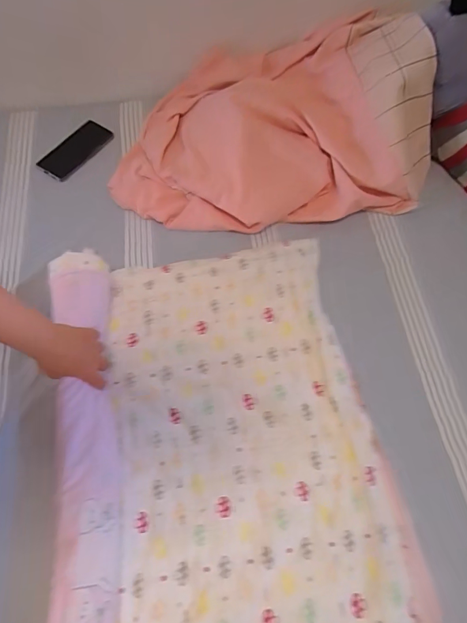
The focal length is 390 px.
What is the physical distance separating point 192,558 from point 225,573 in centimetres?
4.6

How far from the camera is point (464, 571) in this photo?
1.810 ft

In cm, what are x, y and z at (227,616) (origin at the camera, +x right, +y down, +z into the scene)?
(-0.8, 38.1, 49.3)

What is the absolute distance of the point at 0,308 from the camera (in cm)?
42.1

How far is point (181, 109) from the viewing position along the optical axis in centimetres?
83.1

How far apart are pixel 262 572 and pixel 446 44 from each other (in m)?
0.873

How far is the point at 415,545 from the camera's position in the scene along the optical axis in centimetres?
54.2

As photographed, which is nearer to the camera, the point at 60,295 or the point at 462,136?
the point at 60,295

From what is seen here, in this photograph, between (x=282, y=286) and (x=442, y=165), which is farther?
(x=442, y=165)

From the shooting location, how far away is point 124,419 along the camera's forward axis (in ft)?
1.936

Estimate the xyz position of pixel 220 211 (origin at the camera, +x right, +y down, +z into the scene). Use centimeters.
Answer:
(-2.5, -19.0, 73.1)

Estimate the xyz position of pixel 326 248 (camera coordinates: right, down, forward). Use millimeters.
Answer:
(178, -121, 743)

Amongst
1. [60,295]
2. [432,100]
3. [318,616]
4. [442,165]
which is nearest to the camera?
[318,616]

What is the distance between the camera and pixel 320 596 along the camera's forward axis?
19.99 inches

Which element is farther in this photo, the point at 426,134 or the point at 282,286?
the point at 426,134

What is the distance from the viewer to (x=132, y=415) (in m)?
0.593

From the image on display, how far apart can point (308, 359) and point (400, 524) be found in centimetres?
25.8

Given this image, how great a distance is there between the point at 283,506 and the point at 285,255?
402 millimetres

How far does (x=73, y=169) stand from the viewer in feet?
2.646

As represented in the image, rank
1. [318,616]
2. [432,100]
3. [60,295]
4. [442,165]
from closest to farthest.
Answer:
[318,616] → [60,295] → [432,100] → [442,165]

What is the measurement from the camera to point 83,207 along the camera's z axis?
0.829m

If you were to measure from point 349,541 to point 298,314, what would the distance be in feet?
1.102

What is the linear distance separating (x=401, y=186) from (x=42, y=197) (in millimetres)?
735
